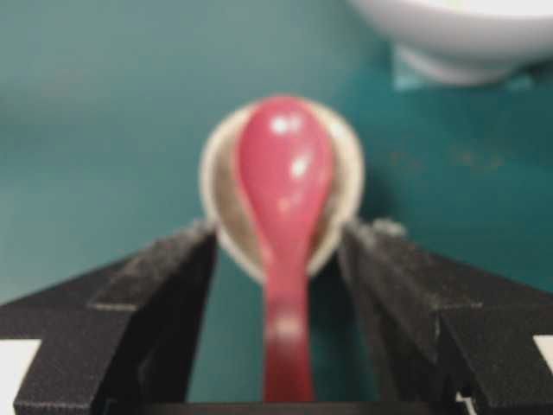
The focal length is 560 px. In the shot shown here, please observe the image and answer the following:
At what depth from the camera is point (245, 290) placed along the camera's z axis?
220 millimetres

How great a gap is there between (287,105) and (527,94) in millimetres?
132

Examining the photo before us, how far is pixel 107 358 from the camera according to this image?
7.6cm

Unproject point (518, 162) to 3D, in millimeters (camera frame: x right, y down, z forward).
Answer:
(109, -24, 248)

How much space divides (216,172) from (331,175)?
44 millimetres

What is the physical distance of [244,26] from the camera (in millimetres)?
335

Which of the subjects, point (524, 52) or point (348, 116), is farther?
point (348, 116)

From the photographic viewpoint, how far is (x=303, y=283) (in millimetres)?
174

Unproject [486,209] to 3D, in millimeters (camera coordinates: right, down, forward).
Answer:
(89, -2, 234)

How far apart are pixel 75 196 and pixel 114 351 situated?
0.195 m

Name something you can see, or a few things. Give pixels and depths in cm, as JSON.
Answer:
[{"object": "spoon", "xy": [285, 173], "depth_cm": 21.0}]

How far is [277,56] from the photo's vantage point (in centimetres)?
31.3

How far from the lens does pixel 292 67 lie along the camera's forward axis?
1.000 feet

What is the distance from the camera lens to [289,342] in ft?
0.508

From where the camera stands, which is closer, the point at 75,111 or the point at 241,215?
the point at 241,215

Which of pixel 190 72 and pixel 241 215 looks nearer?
pixel 241 215

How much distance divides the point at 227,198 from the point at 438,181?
95 mm

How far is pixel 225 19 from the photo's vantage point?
34.1 cm
